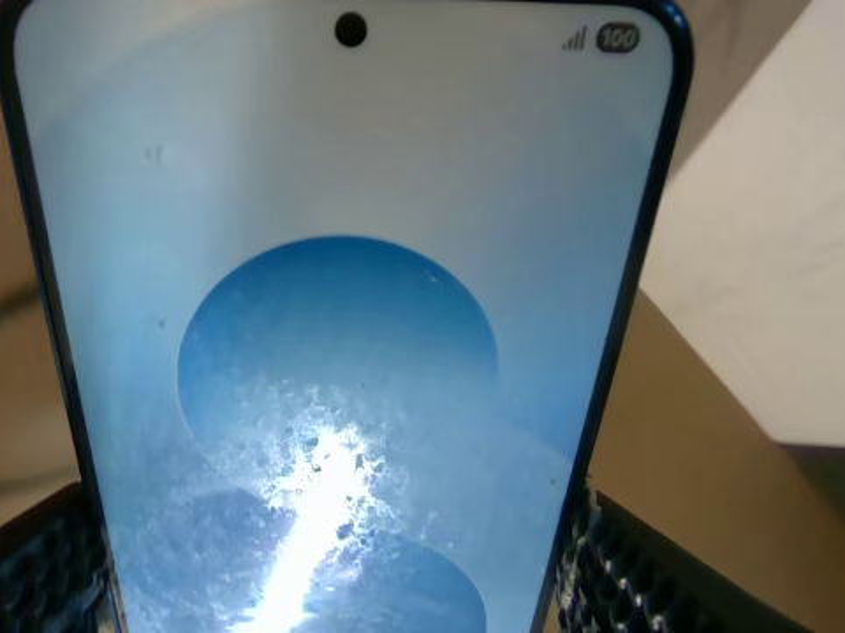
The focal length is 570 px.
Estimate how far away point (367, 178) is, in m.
0.069
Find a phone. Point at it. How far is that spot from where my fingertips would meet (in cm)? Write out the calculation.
Where the fingertips would meet: pixel (335, 519), depth ≈ 9.5 cm
Phone: pixel (342, 181), depth ≈ 6.9 cm
Forward = object depth - fingertip depth = 6.9 - 9.5 = -2.6 cm
Right of the fingertips ≈ 0.1 cm
Down from the fingertips ≈ -5.0 cm
Distance = √(forward² + right² + down²) = √((-2.6)² + 0.1² + (-5.0)²) = 5.6 cm
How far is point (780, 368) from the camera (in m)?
0.695
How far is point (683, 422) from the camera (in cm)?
84.5
